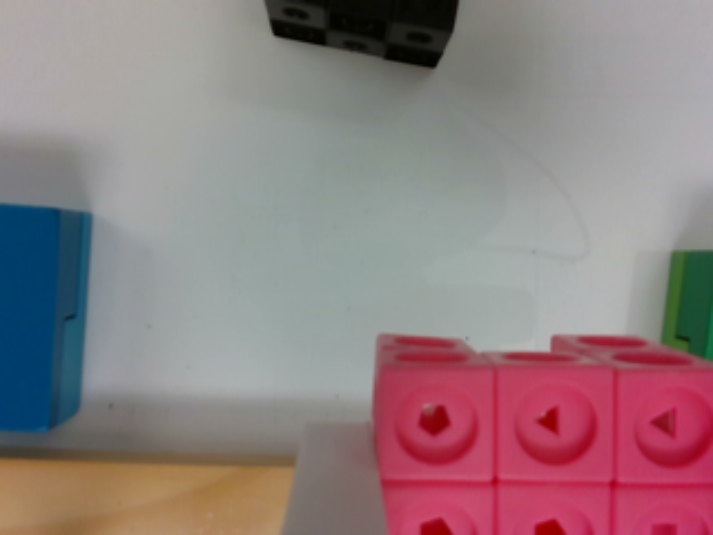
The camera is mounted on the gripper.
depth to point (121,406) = 9.0 inches.
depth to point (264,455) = 9.1 inches.
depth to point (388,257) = 9.2 inches.
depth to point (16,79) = 9.1 inches.
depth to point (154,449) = 9.1 inches.
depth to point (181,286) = 9.1 inches.
